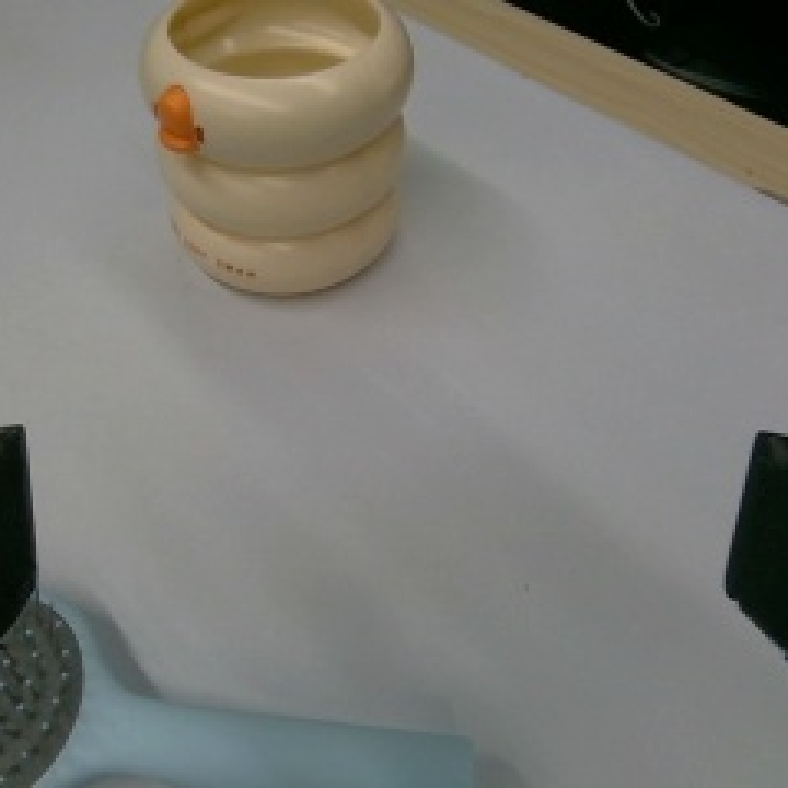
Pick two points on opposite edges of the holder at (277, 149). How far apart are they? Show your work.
Physical size ≈ 9.2 cm
Edge pixels: (162, 147), (402, 147)
Size in pixels = 402 - 162 = 240 px
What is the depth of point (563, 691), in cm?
21.2
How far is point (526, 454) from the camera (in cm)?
26.0
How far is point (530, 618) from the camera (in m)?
0.225
